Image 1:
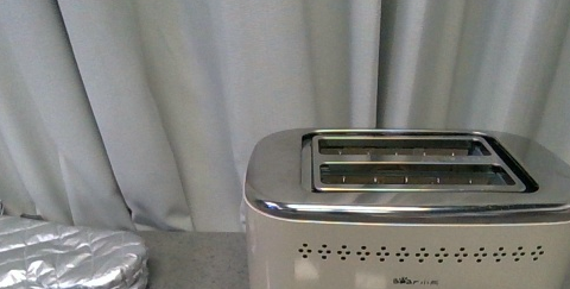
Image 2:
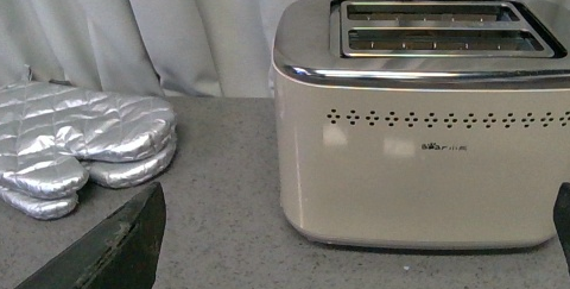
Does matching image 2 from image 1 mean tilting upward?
no
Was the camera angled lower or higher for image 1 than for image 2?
higher
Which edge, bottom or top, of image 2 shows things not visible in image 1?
bottom
